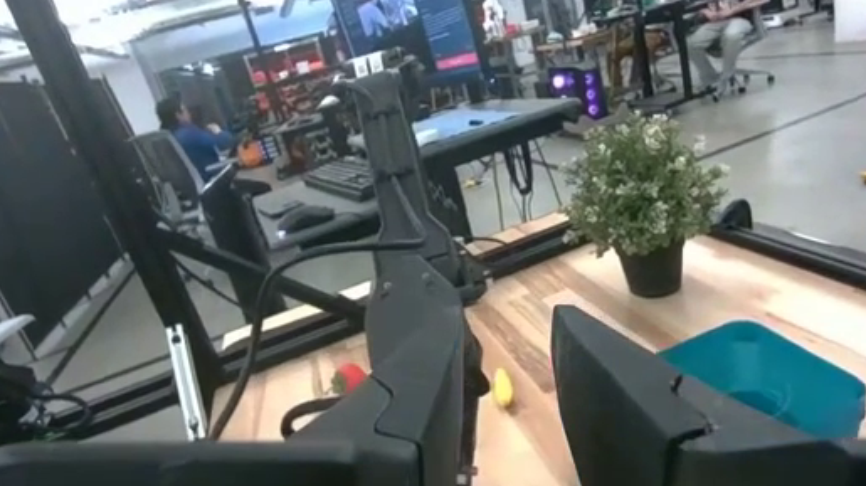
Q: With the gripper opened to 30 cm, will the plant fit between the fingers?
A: yes
